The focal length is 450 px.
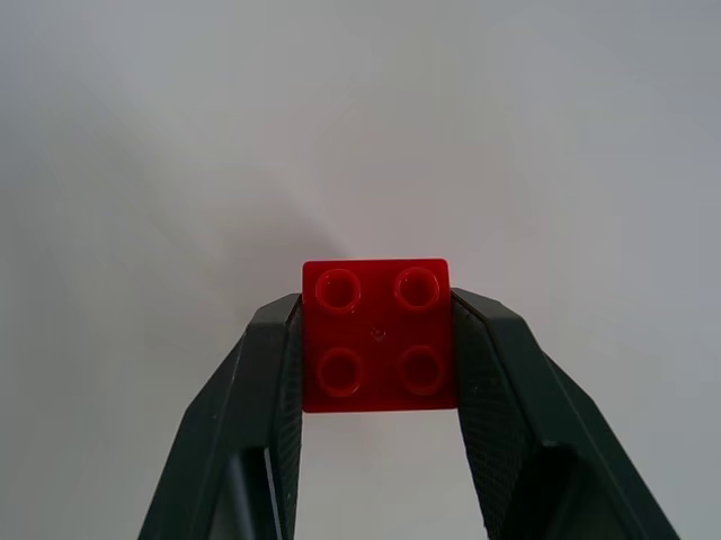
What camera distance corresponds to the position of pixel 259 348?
0.070 metres

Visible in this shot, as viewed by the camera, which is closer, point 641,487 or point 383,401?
point 641,487

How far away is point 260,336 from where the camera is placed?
0.235 feet

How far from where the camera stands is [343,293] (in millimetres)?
90

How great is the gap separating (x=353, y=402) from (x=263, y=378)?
2.6 centimetres

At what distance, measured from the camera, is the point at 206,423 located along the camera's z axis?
61 millimetres

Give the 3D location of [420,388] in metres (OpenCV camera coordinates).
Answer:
(0.012, 0.023, 0.085)

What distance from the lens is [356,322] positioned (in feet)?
0.289

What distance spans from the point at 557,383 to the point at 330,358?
40 millimetres

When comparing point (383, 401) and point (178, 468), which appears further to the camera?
point (383, 401)

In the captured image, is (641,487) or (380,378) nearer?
(641,487)

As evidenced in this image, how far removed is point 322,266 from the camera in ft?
0.299

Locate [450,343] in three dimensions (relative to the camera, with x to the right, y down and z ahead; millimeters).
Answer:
(19, 15, 88)

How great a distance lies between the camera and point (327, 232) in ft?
0.506

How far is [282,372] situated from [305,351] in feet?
0.068

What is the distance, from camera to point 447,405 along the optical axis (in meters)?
0.085

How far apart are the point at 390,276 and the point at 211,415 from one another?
0.143 ft

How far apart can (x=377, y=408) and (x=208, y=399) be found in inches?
1.33

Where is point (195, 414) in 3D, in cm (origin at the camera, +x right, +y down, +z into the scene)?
(-2.2, 2.1, 6.2)

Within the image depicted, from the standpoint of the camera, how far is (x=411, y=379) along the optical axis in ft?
0.282
